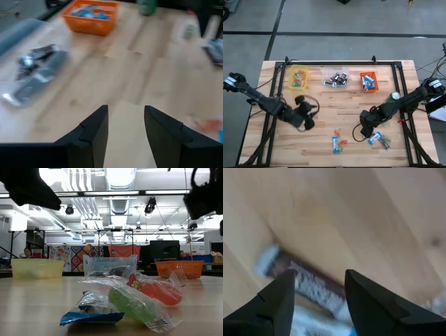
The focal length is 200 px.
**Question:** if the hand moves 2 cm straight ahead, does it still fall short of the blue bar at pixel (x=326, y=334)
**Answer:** yes

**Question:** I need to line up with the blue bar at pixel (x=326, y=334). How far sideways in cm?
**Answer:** 0.7 right

